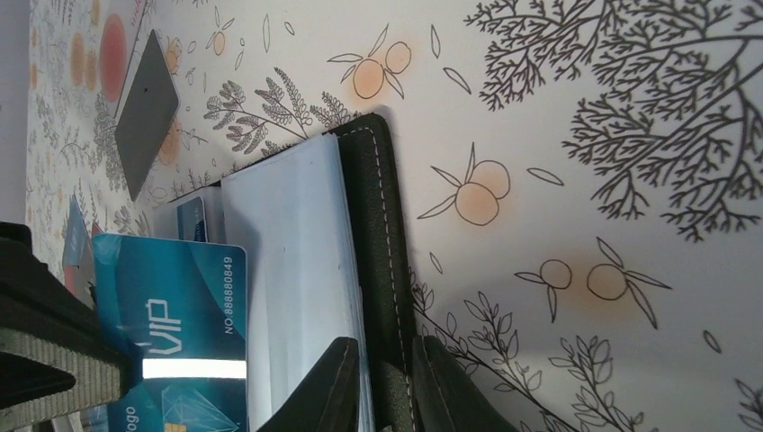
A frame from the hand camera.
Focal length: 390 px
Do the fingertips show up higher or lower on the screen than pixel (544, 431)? The fingertips are higher in the photo.
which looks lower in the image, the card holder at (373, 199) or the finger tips In the image, the finger tips appear lower than the card holder at (373, 199).
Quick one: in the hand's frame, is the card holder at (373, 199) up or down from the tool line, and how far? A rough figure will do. Move 3 cm up.
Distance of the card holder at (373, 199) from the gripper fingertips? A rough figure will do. The gap is 4 cm.
